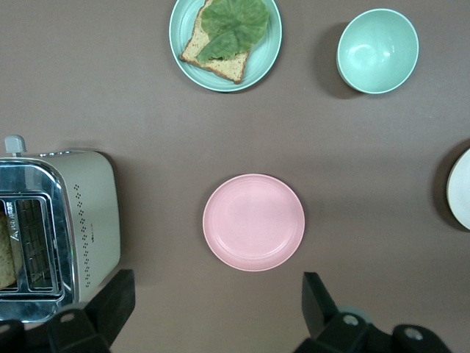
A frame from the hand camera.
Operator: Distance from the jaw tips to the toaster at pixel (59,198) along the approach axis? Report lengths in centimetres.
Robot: The approach depth from the fingertips to the toaster at pixel (59,198) is about 23.3 centimetres.
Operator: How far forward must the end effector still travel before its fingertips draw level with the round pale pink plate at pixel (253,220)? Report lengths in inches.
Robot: Projected onto the approach axis, the distance from the fingertips to the round pale pink plate at pixel (253,220) comes to 16.0 inches.
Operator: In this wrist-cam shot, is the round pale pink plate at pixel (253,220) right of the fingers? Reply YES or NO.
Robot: YES.
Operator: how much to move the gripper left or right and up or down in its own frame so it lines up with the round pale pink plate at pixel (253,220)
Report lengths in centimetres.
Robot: The alignment correction needed for the round pale pink plate at pixel (253,220) in the gripper's frame is 4.3 centimetres to the right and 5.5 centimetres down.
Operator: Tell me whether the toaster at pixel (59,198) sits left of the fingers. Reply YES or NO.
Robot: YES.
